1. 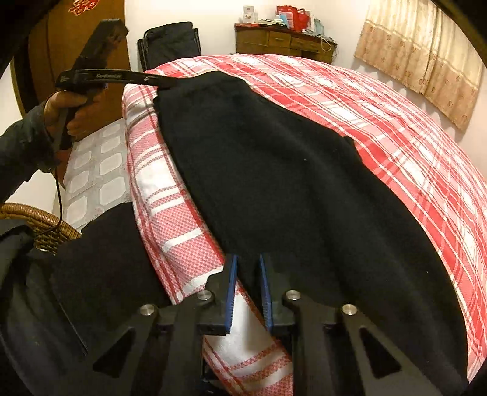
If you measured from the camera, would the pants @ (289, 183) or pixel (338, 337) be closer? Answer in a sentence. Measured from the camera, the closer of the pants @ (289, 183) and pixel (338, 337) is pixel (338, 337).
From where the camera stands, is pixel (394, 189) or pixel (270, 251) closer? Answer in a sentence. Of the two, pixel (394, 189) and pixel (270, 251), the one nearest the camera is pixel (270, 251).
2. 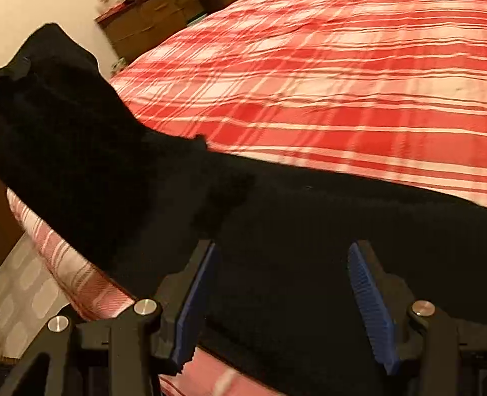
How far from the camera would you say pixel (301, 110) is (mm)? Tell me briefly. The distance from the camera to pixel (301, 110) is 313 millimeters.
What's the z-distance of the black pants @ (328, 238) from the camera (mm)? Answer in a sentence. Measured from the camera, the black pants @ (328, 238) are 185 millimeters away.
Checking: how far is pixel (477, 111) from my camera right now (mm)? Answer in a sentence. The estimated depth of pixel (477, 111) from the camera is 206 millimeters.
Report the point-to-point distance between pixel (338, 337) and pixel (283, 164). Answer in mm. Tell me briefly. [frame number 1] The Euclidean distance from pixel (338, 337) to pixel (283, 164) measures 134 millimeters.
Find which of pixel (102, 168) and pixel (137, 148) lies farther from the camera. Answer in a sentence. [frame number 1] Comparing how far pixel (102, 168) and pixel (137, 148) are from the camera, the farther is pixel (102, 168).
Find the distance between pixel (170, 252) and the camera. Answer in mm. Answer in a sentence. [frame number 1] The distance from the camera to pixel (170, 252) comes out to 123 millimeters.
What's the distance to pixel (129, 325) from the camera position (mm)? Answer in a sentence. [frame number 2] Seen from the camera, pixel (129, 325) lies at a depth of 74 millimeters.
